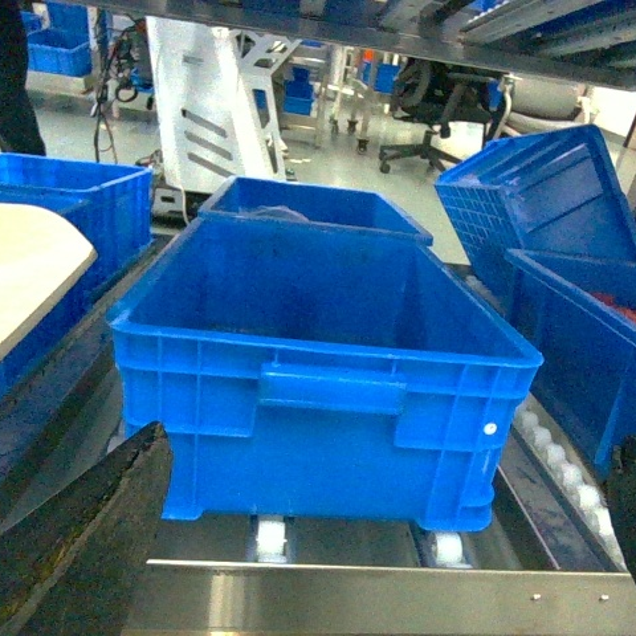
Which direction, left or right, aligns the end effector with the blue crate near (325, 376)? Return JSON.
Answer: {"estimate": "left"}
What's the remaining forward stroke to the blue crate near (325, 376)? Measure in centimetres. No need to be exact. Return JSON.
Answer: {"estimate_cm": 22}
